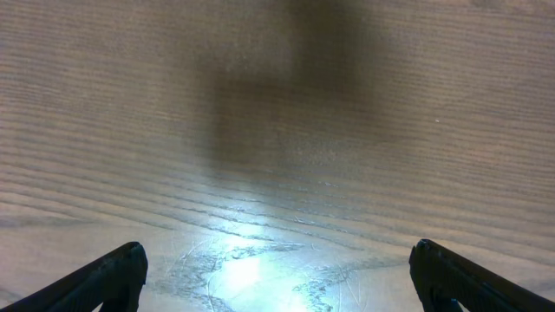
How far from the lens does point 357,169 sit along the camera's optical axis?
198 mm

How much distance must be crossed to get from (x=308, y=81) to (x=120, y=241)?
17.2 centimetres

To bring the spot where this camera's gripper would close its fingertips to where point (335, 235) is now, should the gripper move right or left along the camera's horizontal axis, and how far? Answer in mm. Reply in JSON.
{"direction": "right", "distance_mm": 40}

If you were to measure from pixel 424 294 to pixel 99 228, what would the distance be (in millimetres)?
203

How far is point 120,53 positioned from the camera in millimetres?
192

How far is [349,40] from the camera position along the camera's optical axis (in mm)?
195

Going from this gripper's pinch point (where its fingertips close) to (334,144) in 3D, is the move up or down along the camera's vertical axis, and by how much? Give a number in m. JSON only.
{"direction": "up", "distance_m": 0.042}

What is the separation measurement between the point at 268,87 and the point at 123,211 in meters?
0.13

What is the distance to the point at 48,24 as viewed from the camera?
19.0cm

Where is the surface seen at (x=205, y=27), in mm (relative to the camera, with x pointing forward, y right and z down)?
(192, -51, -89)

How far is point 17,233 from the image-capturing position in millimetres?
194

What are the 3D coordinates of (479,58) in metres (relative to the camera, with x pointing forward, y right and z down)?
(0.197, 0.142, -0.070)

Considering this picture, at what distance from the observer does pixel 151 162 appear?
19.5 cm

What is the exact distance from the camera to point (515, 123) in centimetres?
20.0

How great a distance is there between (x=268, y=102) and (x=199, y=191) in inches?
3.07

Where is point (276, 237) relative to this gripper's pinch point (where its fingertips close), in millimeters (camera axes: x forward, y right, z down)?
(103, -1, 23)

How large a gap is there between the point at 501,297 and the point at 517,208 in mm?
187

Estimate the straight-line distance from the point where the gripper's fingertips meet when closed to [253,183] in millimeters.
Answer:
104

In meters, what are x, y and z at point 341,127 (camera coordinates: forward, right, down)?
(0.197, 0.043, -0.020)

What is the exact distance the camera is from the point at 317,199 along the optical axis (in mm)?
198

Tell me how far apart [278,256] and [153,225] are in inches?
3.57

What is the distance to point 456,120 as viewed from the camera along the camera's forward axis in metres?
0.20
